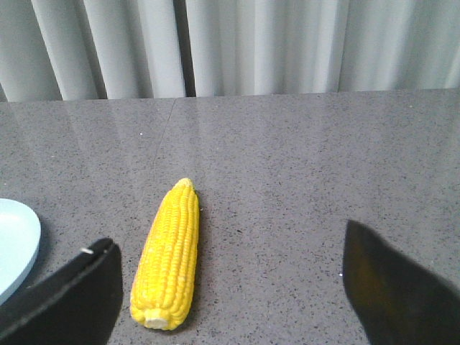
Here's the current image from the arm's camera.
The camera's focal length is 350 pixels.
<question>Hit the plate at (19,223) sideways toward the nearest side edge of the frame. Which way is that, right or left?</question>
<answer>Left.</answer>
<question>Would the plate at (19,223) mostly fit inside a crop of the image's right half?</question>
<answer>No.</answer>
